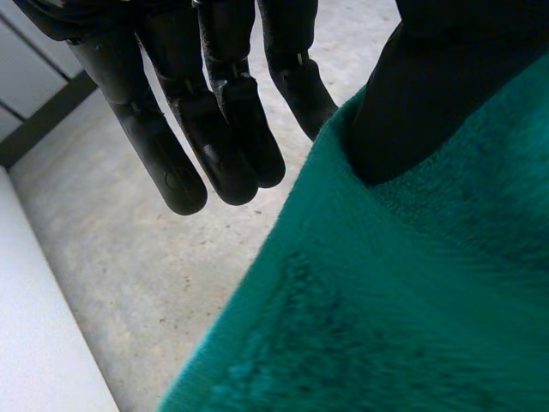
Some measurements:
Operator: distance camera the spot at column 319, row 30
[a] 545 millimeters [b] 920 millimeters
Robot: b
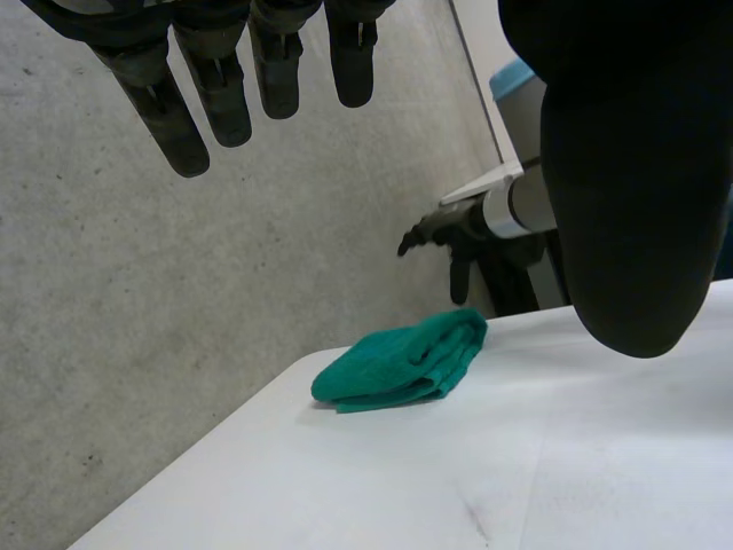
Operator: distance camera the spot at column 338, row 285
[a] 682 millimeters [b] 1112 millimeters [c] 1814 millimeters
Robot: b
